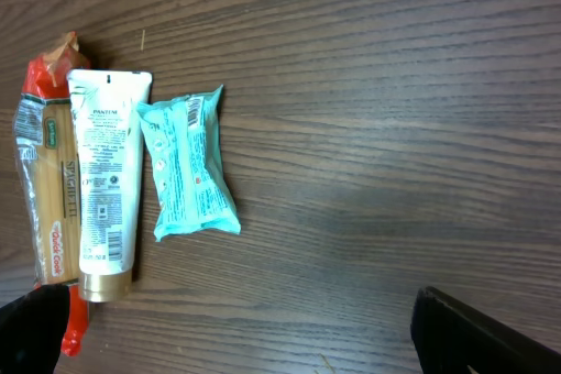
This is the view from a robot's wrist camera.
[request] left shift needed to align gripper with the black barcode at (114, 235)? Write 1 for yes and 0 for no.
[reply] 1
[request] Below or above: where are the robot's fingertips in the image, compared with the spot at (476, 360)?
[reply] Above.
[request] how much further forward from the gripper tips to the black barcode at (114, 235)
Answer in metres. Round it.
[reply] Approx. 0.20 m.
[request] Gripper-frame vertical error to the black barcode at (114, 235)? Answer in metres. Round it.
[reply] Down 0.11 m.
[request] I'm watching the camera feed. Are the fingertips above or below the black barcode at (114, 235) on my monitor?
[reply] Below.
